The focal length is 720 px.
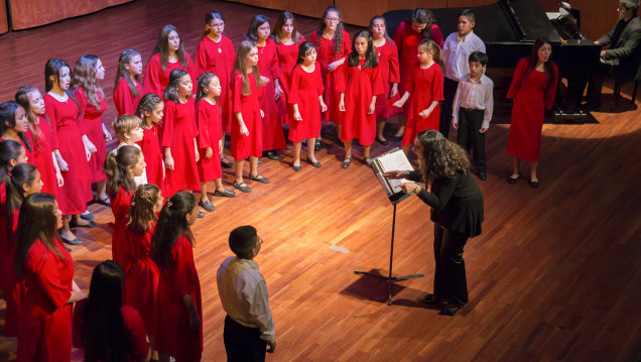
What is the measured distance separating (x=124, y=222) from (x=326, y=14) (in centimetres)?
321

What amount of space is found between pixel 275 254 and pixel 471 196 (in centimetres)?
160

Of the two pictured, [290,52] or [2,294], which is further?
[290,52]

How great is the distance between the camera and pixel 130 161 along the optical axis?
4246 millimetres

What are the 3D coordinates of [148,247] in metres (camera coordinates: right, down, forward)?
(-0.92, 0.36, 3.87)

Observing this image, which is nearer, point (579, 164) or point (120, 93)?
point (120, 93)

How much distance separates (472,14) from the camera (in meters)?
6.54

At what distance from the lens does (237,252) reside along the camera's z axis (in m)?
3.36

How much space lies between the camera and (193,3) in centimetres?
1114

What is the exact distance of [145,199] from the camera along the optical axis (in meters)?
3.78

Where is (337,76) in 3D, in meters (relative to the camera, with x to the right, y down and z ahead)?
(0.15, -0.95, 6.55)

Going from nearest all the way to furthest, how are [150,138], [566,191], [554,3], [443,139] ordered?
[443,139] < [150,138] < [566,191] < [554,3]

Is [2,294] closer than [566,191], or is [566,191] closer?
[2,294]

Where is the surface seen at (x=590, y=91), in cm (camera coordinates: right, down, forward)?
(297, -99, 793)

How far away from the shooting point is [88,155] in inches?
215

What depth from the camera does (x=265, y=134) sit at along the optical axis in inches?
260

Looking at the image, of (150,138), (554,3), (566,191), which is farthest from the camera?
(554,3)

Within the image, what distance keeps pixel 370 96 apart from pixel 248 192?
141 centimetres

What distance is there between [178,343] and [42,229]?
89 cm

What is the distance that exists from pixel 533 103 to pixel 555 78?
0.28 m

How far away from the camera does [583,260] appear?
5227 millimetres

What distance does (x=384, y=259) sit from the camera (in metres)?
5.23

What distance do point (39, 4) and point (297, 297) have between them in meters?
7.04
